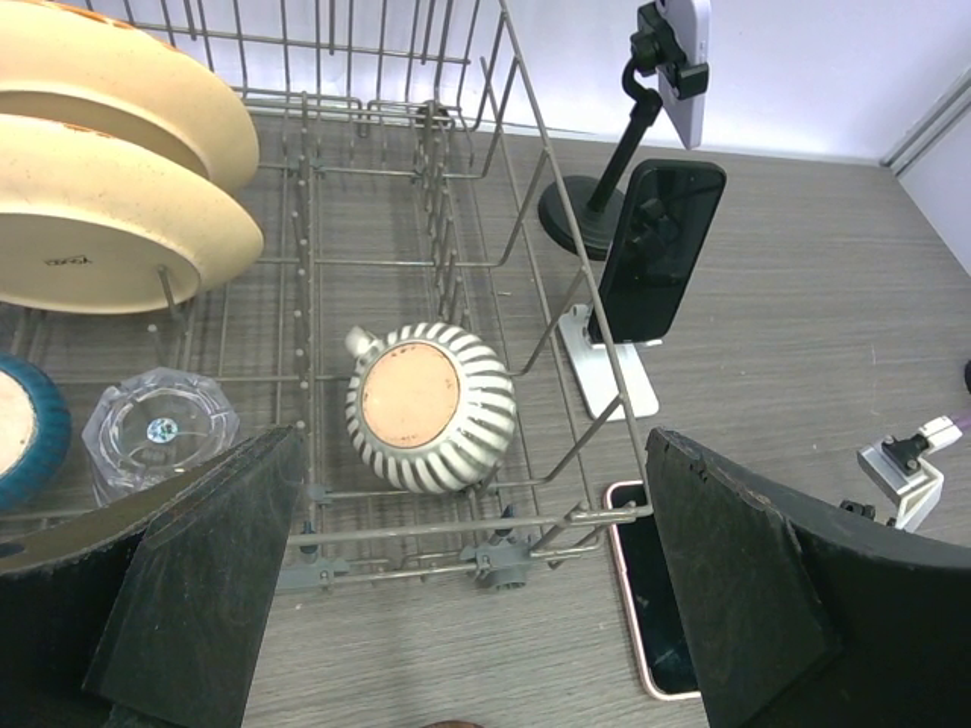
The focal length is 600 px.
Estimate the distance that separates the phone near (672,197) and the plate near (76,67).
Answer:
Estimated: 36.1 centimetres.
